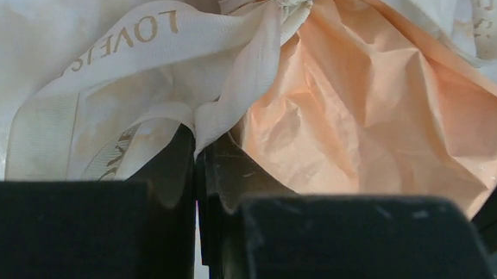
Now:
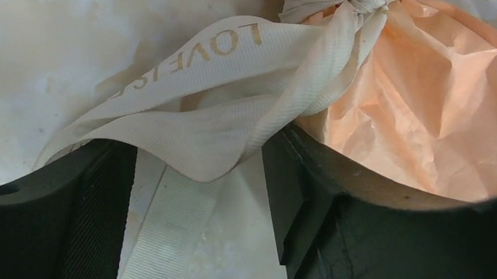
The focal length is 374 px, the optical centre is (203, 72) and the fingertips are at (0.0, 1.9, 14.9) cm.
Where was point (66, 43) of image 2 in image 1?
[56, 59]
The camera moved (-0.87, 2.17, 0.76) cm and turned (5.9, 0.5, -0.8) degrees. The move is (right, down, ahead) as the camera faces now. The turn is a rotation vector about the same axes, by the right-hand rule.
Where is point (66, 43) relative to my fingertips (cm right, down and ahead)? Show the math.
Same point in image 1: (56, 59)
Lens distortion: small
Corrected for the turn = (56, 59) rotated by (-5.9, -0.5, 0.8) degrees = (52, 95)
Parallax in y = 95 - 43 = 52 px
Pixels from centre = 95 - 72 = 23 px
Depth = (focal length * move down - pixels from centre * move ahead) / parallax = (374 * 2.17 - 23 * 0.76) / 52 = (811.58 - 17.48) / 52 = 794.1 / 52 = 15.3 cm
Right of the camera = (x - centre x) * depth / focal length = (66 - 203) * 15.3 / 374 = -5.6 cm
Down from the camera = (y - centre y) * depth / focal length = (43 - 72) * 15.3 / 374 = -1.2 cm
Offset = (right, down, depth) - fingertips = (-5.6, -1.2, 15.3) - (0.0, 1.9, 14.9) = (-5.6, -3.1, 0.4) cm
Is that point where the fingertips would close? no
